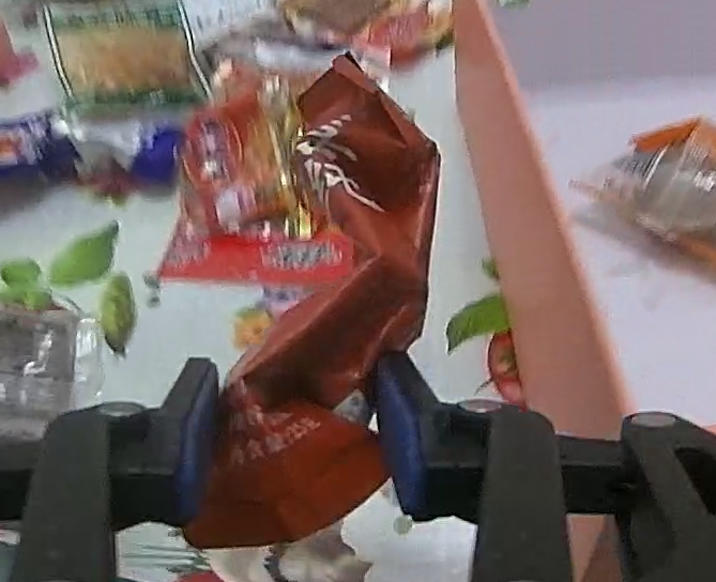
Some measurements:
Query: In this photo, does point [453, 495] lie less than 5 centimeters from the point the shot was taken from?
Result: no
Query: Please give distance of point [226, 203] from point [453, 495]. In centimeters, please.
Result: 33.8
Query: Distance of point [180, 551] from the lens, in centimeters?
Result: 29.6
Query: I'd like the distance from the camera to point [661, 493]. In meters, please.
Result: 0.078
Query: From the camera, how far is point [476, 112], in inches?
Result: 15.7
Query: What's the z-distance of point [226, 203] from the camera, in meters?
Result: 0.420
